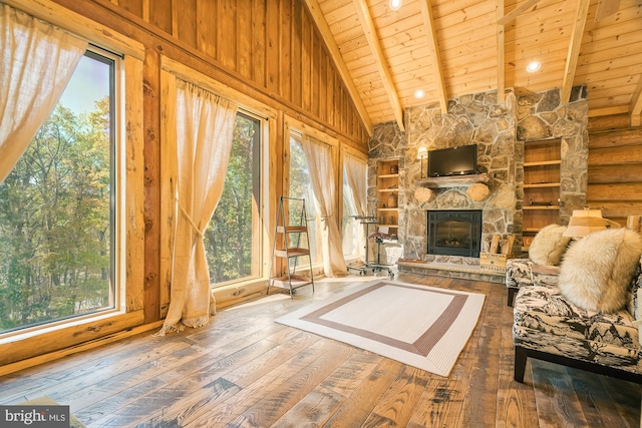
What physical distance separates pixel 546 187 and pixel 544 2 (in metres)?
2.87

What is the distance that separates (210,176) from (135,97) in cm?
90

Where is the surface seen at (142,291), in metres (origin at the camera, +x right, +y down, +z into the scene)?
(-1.54, 0.67, 2.34)

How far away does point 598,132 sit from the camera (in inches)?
182

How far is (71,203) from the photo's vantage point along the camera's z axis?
2070mm

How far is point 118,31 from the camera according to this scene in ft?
7.21

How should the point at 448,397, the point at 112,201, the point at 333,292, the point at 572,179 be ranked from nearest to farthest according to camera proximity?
the point at 448,397 < the point at 112,201 < the point at 333,292 < the point at 572,179

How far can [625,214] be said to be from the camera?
14.4 ft

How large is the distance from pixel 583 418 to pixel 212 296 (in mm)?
2809

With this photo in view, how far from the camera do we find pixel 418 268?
5035 millimetres

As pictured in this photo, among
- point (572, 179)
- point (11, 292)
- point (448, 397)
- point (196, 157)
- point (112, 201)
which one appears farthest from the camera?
point (572, 179)

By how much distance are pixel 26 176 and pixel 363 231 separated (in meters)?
4.92

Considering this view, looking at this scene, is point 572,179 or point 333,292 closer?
point 333,292

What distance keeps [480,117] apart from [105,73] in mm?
5336

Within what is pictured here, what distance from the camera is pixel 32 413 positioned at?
831 millimetres

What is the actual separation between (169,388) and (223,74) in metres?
2.93

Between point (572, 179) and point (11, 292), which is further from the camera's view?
point (572, 179)

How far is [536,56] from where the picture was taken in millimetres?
4137

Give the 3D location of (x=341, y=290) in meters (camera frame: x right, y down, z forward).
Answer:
(0.28, 1.05, 3.72)

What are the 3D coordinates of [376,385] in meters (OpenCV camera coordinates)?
(0.34, 1.04, 1.64)

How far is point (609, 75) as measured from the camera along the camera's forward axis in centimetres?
413

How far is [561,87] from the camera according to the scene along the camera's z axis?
4.39m

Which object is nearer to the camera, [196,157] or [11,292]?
[11,292]
